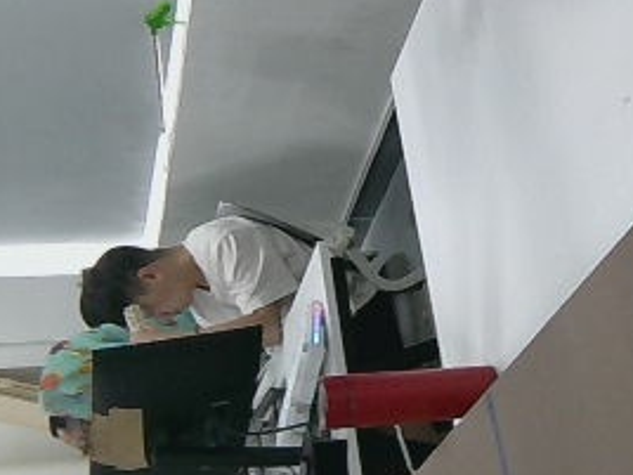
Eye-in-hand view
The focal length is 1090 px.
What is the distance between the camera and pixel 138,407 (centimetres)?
About 221.4 centimetres
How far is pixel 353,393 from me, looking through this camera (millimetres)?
About 1321 millimetres
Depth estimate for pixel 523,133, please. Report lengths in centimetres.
About 127.7 centimetres
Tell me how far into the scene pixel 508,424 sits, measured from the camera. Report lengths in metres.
About 1.082 metres
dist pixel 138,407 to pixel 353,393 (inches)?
About 38.7 inches
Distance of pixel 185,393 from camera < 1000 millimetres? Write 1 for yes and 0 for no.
0
